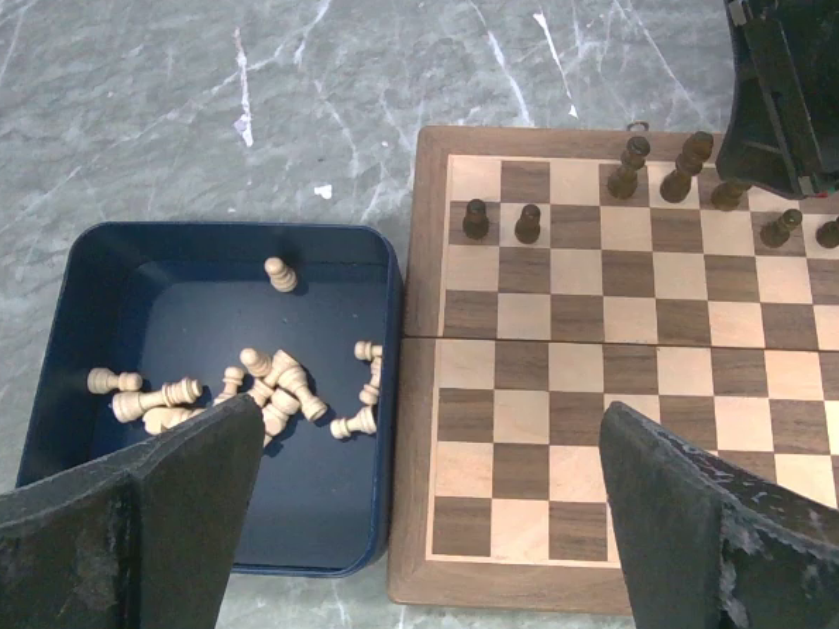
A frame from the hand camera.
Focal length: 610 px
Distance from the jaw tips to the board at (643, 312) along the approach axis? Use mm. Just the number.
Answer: 155
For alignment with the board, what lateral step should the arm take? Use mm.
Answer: right 115
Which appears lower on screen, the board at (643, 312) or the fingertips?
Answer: the fingertips
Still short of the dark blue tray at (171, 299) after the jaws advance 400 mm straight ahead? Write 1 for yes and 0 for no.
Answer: 0
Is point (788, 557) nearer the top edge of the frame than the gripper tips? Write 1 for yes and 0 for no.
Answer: 0
